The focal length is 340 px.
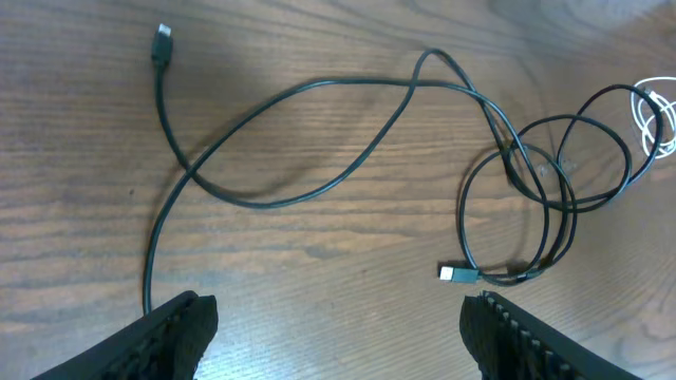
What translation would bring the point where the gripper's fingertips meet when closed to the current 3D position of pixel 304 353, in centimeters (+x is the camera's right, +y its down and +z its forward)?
(-2.6, 8.8, 16.1)

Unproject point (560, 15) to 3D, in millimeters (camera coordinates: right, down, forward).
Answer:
(326, -260, 502)

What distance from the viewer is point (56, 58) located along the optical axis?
0.22 m

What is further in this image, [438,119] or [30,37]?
[438,119]

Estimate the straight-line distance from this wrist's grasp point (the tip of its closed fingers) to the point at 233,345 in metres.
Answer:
0.17

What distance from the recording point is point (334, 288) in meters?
0.28

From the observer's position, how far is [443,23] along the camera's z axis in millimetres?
386

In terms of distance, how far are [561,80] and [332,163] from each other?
1.266 feet

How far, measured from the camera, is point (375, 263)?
295mm

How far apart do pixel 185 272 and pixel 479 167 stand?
0.29 m

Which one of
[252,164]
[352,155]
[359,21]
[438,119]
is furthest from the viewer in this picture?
[438,119]

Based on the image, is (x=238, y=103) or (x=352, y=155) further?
(x=352, y=155)

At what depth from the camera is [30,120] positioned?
0.21 metres

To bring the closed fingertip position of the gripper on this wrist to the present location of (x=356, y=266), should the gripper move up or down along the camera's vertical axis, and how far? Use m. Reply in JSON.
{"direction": "down", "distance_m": 0.030}

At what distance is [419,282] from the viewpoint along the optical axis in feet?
1.02

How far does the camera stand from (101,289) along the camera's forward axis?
209 millimetres

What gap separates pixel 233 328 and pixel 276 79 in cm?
19.5

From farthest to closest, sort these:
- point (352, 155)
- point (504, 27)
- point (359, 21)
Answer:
point (504, 27) → point (359, 21) → point (352, 155)

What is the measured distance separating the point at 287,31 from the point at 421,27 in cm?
15.7

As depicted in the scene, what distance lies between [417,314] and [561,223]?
242 millimetres

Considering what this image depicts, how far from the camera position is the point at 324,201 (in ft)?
0.93

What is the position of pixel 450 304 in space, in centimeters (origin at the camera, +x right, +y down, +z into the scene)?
(10.4, 10.8, 32.3)

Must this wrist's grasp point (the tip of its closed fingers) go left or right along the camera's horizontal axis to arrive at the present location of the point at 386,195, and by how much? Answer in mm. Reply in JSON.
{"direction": "right", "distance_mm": 42}

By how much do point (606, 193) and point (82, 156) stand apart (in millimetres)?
590

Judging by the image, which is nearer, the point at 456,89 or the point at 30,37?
the point at 30,37

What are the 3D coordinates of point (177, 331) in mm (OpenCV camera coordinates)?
(-40, 35, 84)

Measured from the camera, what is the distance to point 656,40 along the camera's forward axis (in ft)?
2.10
